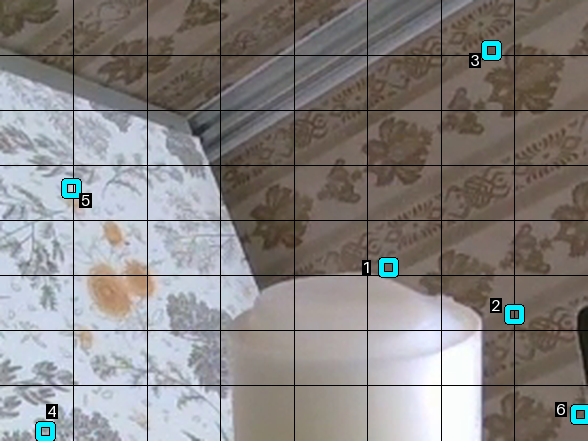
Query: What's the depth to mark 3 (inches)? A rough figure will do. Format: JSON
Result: {"answer_in": 30}
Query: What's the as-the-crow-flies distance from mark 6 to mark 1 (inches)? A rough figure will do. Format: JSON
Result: {"answer_in": 9}
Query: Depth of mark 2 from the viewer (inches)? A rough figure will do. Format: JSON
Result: {"answer_in": 29}
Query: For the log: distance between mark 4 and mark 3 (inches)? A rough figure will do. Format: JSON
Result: {"answer_in": 20}
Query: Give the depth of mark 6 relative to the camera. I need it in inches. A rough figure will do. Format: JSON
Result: {"answer_in": 27}
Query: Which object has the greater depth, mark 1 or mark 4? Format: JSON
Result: {"answer": "mark 1"}
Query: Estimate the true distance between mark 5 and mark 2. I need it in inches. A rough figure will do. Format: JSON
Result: {"answer_in": 15}
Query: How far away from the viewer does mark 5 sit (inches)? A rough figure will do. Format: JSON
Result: {"answer_in": 24}
